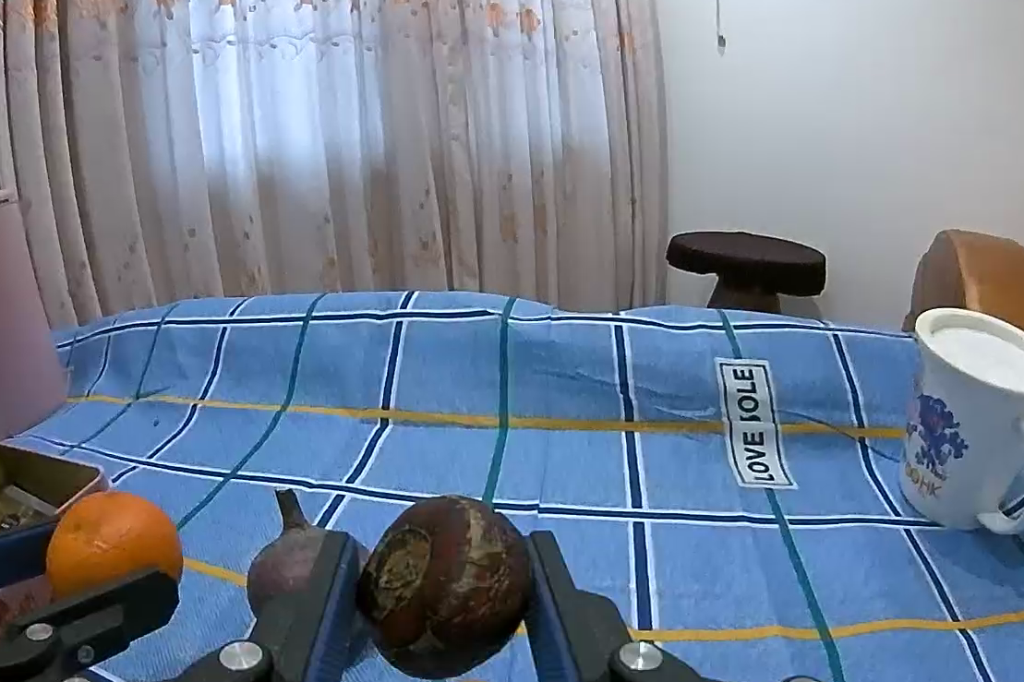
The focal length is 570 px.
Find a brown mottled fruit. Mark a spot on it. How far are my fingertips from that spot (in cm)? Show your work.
Where the fingertips would meet: pixel (438, 557), depth ≈ 12.9 cm
Brown mottled fruit: pixel (444, 585), depth ≈ 9.8 cm
Forward = object depth - fingertip depth = 9.8 - 12.9 = -3.1 cm
Right of the fingertips ≈ 0.1 cm
Down from the fingertips ≈ -0.4 cm
Distance = √(forward² + right² + down²) = √((-3.1)² + 0.1² + (-0.4)²) = 3.1 cm
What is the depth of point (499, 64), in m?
1.480
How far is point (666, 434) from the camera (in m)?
0.319
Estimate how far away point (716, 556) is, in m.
0.227
